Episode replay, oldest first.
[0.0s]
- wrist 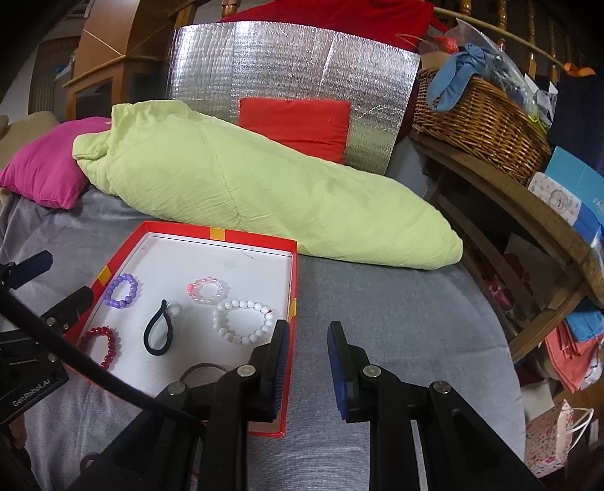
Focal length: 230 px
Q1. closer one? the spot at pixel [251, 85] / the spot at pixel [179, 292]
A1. The spot at pixel [179, 292].

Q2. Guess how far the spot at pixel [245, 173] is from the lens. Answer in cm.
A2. About 32.6 cm.

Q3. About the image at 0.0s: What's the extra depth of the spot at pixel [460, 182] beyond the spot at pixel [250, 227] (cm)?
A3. About 43.7 cm.

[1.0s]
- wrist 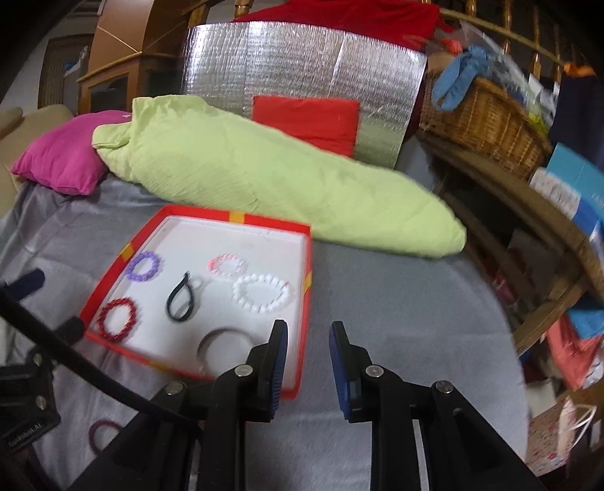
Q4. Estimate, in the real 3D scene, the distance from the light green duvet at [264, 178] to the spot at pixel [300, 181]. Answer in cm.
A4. About 5.9 cm.

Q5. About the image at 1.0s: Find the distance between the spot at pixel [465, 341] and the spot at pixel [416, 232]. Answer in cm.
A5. About 20.8 cm.

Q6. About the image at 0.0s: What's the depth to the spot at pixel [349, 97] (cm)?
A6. About 69.2 cm.

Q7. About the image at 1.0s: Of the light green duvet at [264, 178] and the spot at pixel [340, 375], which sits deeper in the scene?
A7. The light green duvet at [264, 178].

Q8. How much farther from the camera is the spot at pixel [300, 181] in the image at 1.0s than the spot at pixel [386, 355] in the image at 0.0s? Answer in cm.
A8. 10.3 cm.

